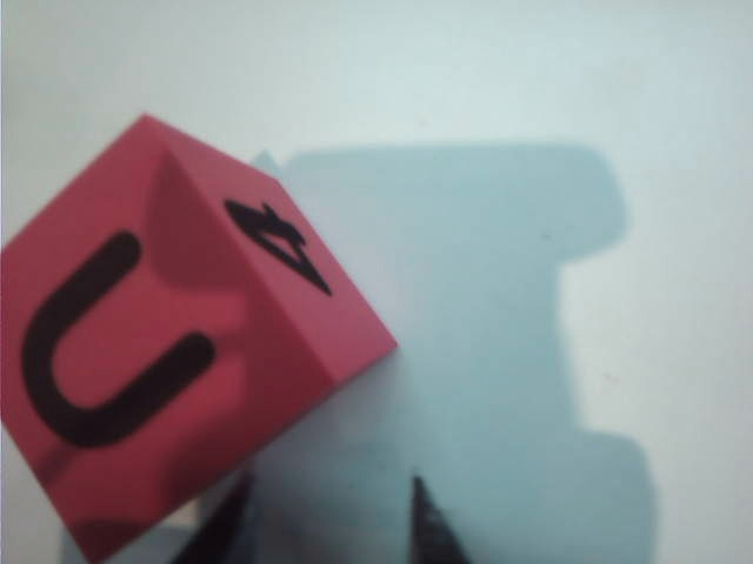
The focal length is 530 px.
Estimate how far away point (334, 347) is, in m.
0.09
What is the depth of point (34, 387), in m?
0.09
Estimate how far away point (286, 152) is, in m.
0.14
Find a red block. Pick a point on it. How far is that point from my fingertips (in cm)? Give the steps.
Where the fingertips would meet: pixel (333, 488), depth ≈ 9.6 cm
Red block: pixel (181, 316), depth ≈ 8.1 cm
Forward = object depth - fingertip depth = 8.1 - 9.6 = -1.5 cm
Right of the fingertips ≈ -2.1 cm
Down from the fingertips ≈ -3.2 cm
Total distance = sqrt(forward^2 + right^2 + down^2) = sqrt((-1.5)^2 + (-2.1)^2 + (-3.2)^2) = 4.1 cm
